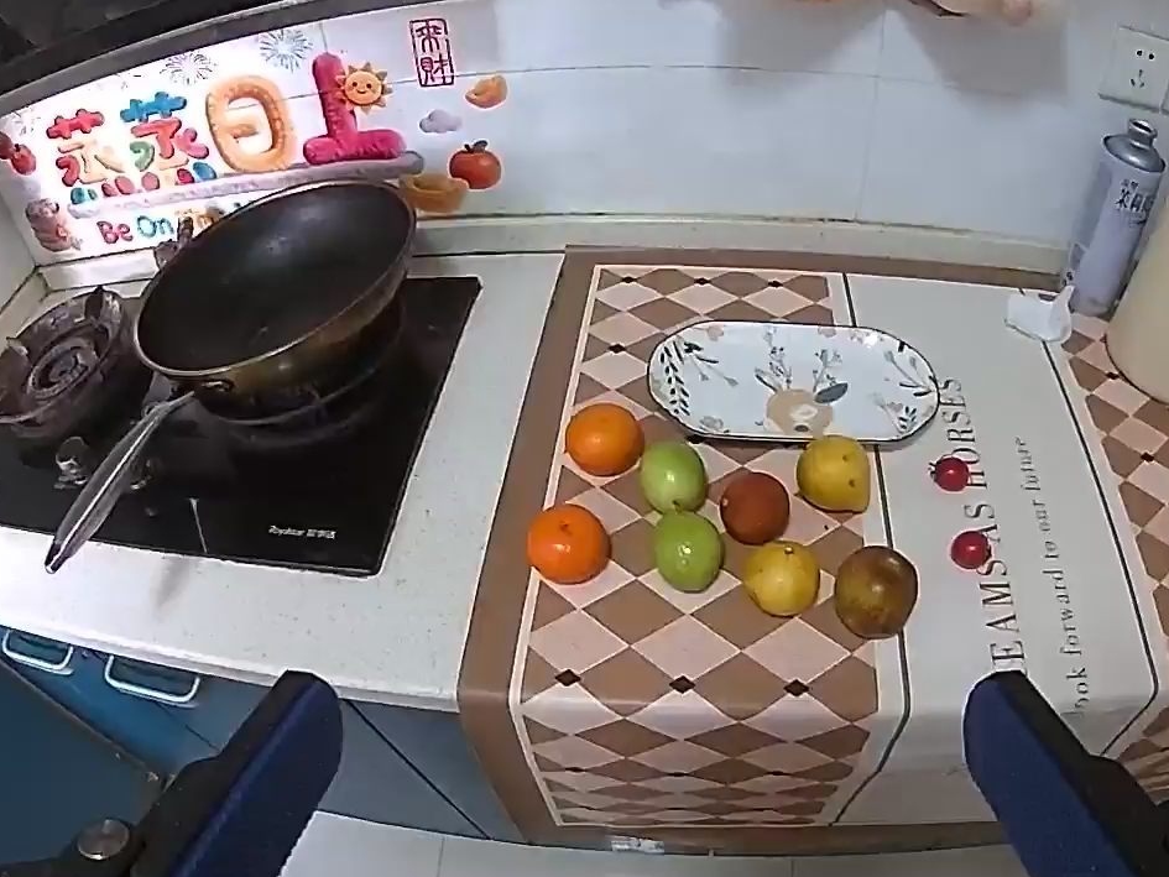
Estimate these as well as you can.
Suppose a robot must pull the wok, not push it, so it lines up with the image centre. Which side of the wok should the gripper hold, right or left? right
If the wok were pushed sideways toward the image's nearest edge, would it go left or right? left
